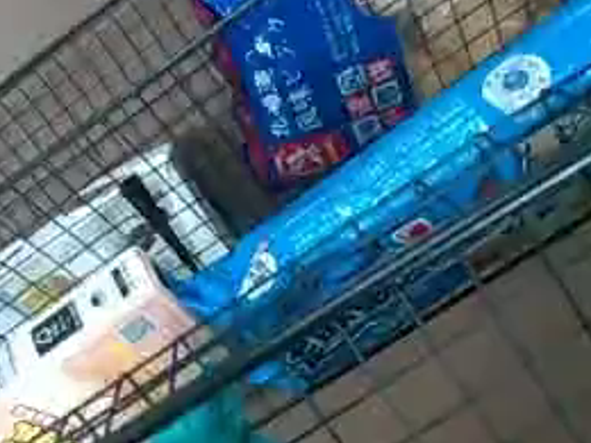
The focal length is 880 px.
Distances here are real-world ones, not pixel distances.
the point at x=553, y=39–the point at x=455, y=141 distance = 48 mm.
depth to the point at x=114, y=287 = 316 mm.
depth at the point at x=517, y=135 = 299 mm.
depth reading for the point at x=553, y=39 = 315 mm.
more remote of the point at x=455, y=141 and the point at x=73, y=67 = The point at x=73, y=67.
distance camera to the point at x=264, y=387 = 352 mm.
the point at x=571, y=12 ↔ the point at x=517, y=135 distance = 52 mm.
camera-to-point at x=571, y=12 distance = 318 mm.
